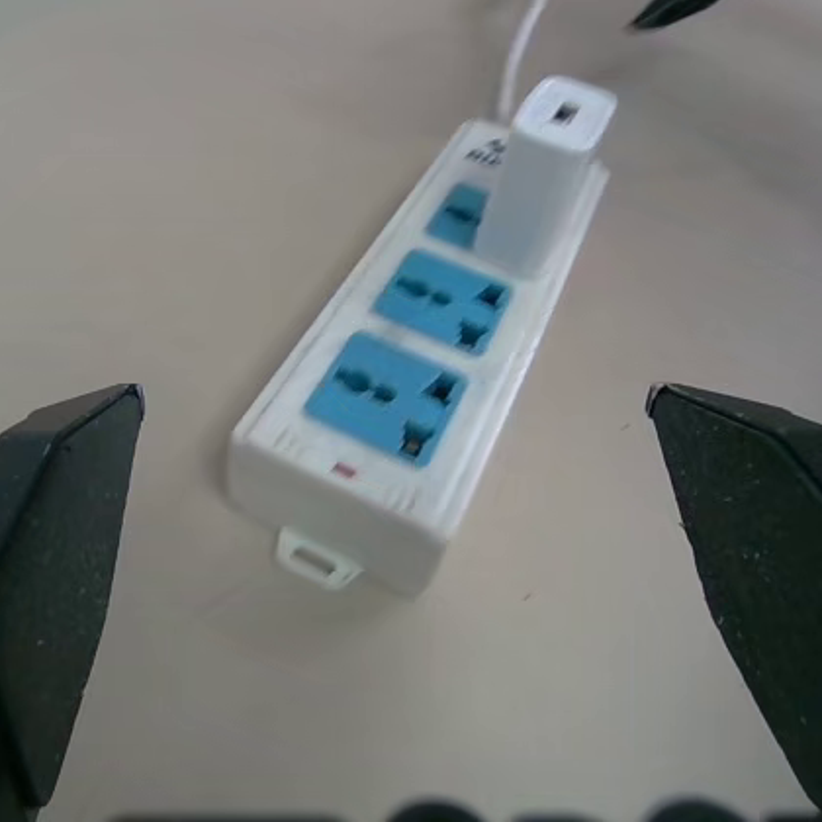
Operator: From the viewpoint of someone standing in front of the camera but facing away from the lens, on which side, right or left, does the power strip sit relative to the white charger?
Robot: left
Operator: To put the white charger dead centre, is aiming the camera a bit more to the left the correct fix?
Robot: no
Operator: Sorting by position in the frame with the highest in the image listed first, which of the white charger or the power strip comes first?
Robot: the white charger
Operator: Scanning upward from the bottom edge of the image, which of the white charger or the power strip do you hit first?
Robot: the power strip
